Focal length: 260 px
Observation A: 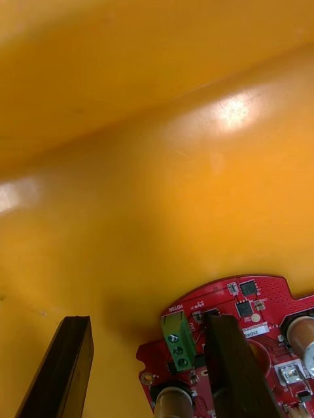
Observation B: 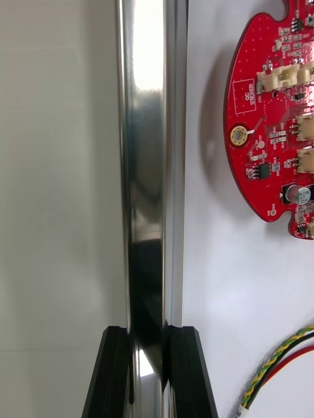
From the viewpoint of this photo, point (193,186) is 4.2 inches away.
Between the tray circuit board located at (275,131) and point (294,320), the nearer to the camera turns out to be the tray circuit board located at (275,131).
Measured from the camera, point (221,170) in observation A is 3.8 inches away.
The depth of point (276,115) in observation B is 3.7 inches.
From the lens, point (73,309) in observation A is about 4.5 inches away.
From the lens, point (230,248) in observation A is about 4.1 inches away.
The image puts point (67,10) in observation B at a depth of 3.4 inches.
